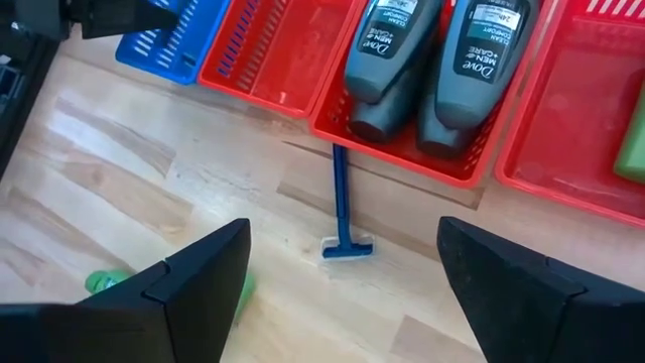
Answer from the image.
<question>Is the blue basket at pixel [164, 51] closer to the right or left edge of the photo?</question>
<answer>Left.</answer>
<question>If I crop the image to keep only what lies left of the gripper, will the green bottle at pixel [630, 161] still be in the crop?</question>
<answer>No.</answer>
